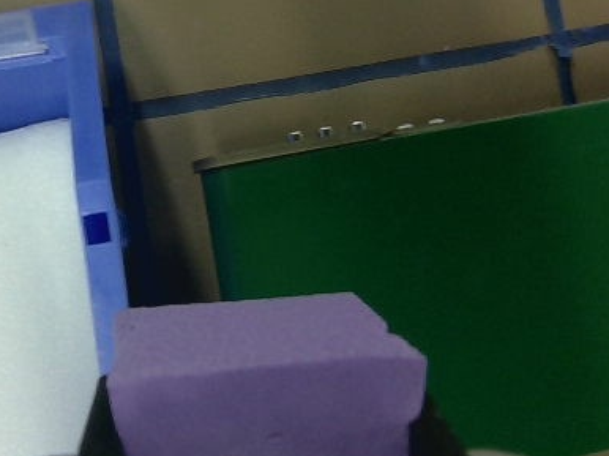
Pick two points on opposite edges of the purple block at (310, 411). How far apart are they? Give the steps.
Real size ≈ 5.5 cm
Endpoints: (112, 411), (418, 411)
Apparent size = 418 − 112 = 306 px
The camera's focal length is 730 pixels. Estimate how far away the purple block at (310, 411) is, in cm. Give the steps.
Depth = focal length × real size ÷ apparent size = 730 × 5.5 ÷ 306 = 13.1 cm
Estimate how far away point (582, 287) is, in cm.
31.5
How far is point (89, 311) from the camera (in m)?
0.339
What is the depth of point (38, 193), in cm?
34.1
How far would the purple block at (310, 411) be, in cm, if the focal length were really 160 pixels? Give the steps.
Depth = focal length × real size ÷ apparent size = 160 × 5.5 ÷ 306 = 2.9 cm
